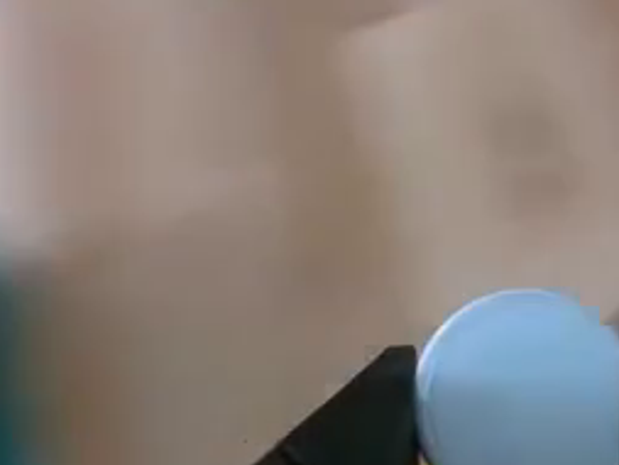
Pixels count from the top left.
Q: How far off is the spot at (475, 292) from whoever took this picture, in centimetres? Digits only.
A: 28.9
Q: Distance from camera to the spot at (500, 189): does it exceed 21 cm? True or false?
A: True.
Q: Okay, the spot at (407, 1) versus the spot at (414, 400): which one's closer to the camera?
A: spot at (414, 400)
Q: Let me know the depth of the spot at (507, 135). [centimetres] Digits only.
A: 30.8
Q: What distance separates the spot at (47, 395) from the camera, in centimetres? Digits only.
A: 34.3
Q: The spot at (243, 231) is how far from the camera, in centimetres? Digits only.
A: 33.9
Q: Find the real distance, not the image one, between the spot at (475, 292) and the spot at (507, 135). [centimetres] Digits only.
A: 6.6
